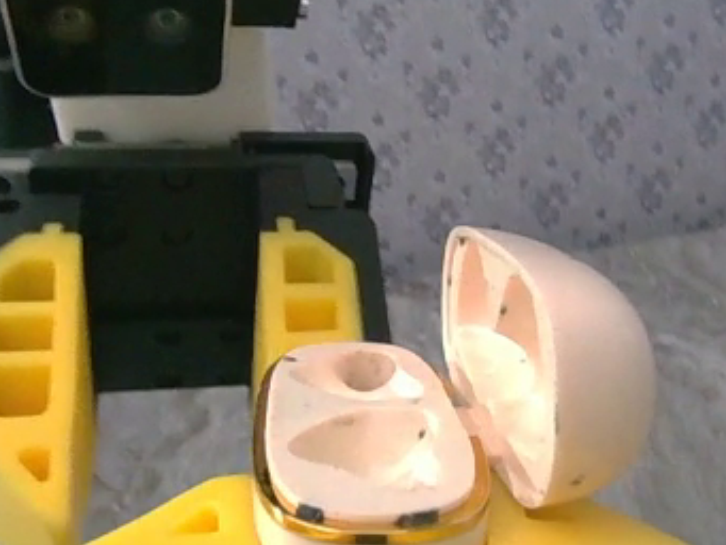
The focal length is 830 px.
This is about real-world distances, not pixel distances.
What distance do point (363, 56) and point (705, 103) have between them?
1.161 feet

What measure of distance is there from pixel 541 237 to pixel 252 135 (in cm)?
68.3

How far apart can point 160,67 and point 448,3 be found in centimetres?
60.3

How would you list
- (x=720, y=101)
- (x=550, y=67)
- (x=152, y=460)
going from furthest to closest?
(x=720, y=101)
(x=550, y=67)
(x=152, y=460)

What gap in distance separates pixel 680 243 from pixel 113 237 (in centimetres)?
72.5

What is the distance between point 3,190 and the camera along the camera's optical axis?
18.5 centimetres

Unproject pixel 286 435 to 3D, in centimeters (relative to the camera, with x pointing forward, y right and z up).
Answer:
(7.9, -0.7, -1.5)

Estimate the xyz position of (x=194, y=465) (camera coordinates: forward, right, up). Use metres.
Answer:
(0.574, -0.114, -0.130)

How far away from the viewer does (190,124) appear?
19.4 cm

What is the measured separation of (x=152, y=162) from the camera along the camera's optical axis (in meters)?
0.187

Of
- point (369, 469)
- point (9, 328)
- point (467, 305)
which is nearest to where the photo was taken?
point (369, 469)

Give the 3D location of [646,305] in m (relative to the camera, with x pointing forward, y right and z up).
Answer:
(0.719, 0.243, -0.028)

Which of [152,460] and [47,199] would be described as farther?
[152,460]

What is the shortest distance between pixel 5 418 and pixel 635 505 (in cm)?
45.0

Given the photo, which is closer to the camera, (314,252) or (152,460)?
(314,252)

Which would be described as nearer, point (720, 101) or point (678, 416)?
point (678, 416)

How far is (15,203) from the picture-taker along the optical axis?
179mm

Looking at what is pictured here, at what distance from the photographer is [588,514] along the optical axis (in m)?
0.083

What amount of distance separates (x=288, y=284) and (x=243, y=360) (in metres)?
0.035

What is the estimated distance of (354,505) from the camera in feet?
0.233

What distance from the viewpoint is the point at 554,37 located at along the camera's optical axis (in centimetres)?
75.6

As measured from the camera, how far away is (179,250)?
7.78 inches

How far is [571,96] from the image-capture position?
0.787 m
